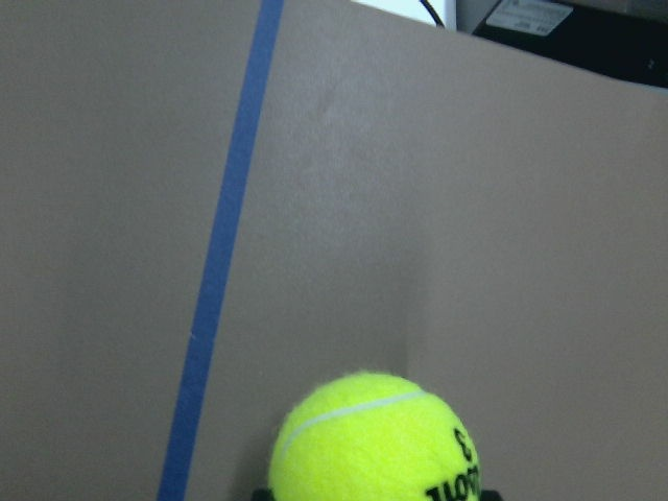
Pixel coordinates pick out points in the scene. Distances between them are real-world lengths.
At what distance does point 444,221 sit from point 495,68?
0.302 feet

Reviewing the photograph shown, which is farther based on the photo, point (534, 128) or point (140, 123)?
point (534, 128)

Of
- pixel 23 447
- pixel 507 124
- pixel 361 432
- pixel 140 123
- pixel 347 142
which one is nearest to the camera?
pixel 361 432

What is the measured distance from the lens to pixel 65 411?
18.5 centimetres

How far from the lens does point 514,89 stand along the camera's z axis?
0.257 metres

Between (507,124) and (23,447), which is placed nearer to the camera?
(23,447)

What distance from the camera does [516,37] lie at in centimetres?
33.9

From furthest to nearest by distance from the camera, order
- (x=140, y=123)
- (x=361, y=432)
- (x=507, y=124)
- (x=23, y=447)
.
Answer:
(x=507, y=124) > (x=140, y=123) > (x=23, y=447) > (x=361, y=432)

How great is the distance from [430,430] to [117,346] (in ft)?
0.418

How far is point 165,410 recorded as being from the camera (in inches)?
7.59

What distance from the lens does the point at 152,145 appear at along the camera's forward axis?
21.0cm

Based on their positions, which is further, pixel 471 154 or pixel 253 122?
pixel 471 154

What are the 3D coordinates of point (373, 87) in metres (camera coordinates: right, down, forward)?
(0.019, -0.080, 0.239)

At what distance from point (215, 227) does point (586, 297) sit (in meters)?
0.186

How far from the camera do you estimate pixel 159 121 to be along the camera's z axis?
21.2 cm

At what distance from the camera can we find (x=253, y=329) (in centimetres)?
20.6

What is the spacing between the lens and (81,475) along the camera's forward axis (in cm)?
18.3

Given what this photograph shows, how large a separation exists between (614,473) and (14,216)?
293mm

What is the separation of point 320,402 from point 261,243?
3.32 inches

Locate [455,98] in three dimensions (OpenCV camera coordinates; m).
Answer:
(0.063, -0.077, 0.248)

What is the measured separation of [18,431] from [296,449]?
0.114 meters

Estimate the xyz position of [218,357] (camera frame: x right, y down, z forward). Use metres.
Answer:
(-0.048, 0.045, 0.201)

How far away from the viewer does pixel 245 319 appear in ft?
0.675
